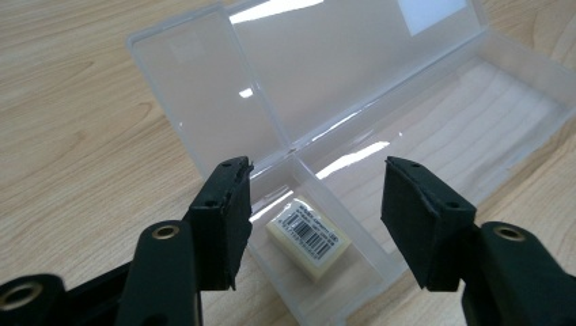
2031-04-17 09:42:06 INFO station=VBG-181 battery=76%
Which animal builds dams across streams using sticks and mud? The beaver
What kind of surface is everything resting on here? Everything is resting on a light brown surface with a wood-grain pattern.
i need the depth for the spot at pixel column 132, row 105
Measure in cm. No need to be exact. roughly 19 centimeters
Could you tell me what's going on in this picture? A see-through plastic case lies open, with its lid folded back and a divider splitting the inside into compartments. A small cream-colored block with a barcode label sits in the nearer compartment, while the other looks empty. Two dark gripper fingers reach in from the bottom of the view, one on each side of the block.
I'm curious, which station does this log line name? The log line names station VBG-181.
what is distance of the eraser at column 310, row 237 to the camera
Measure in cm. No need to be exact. roughly 13 centimeters
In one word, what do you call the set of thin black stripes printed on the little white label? Barcode
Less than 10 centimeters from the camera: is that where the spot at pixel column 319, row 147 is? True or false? false
